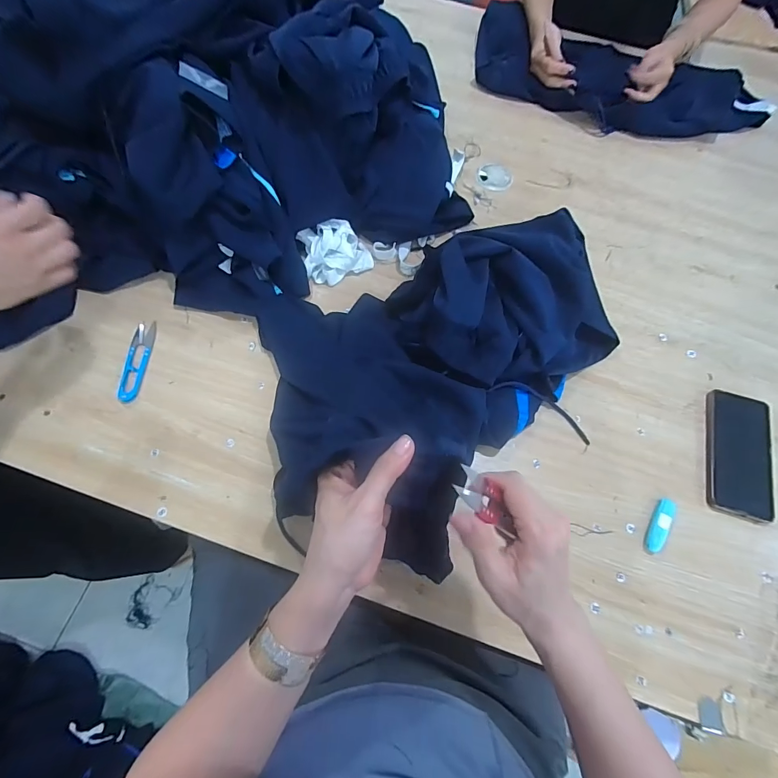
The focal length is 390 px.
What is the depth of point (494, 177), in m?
0.693
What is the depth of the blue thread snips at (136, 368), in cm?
54.2
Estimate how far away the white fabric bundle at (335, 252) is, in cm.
59.5
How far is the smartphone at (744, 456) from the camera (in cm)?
52.5
